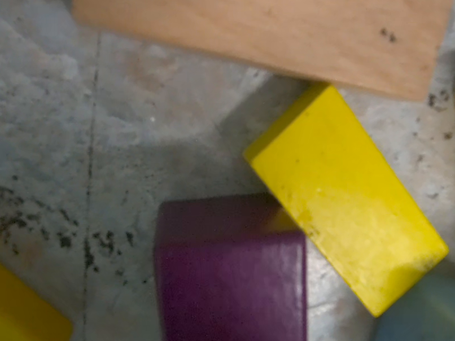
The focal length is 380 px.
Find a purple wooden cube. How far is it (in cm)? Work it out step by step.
Position in the image: (228, 242)
Edge pixels: (157, 296), (305, 283)
Size in the image = √((305 − 157)² + (296 − 283)²) = 149 px
Actual size ≈ 2.8 cm
Depth = focal length × actual size / size in the image = 380 × 2.8 / 149 = 7.1 cm
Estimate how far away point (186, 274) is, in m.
0.07
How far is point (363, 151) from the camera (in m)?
0.09
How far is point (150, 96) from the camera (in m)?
0.09
